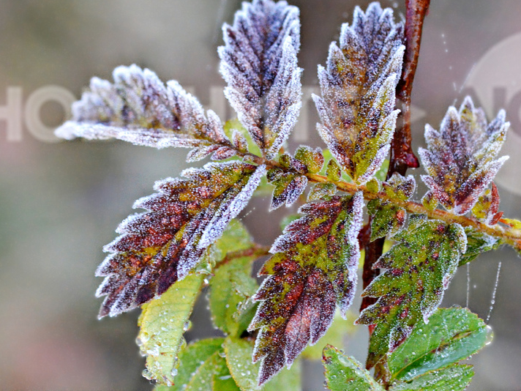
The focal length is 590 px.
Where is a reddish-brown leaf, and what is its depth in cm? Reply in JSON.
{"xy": [172, 231], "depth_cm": 8.6}
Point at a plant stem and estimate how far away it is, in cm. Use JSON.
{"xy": [419, 209], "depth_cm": 9.0}
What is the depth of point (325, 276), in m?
0.083
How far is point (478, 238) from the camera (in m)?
0.094
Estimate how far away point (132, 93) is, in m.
0.094
